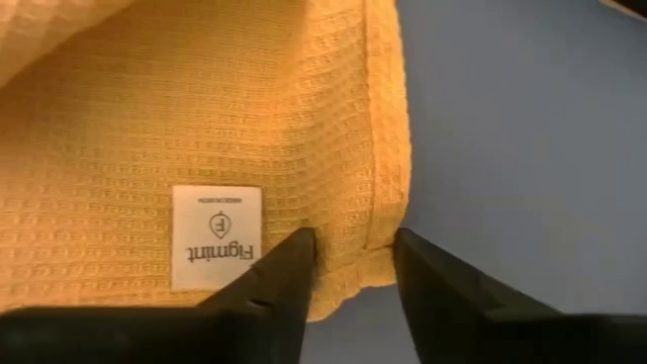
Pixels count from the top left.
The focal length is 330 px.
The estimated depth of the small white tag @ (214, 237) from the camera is 9.6cm.
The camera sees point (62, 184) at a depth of 8.9cm.
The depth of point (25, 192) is 8.7cm.
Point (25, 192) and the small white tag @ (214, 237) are 5.1cm apart.
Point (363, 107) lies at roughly 9.7cm from the camera.
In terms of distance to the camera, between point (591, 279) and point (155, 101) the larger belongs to point (591, 279).
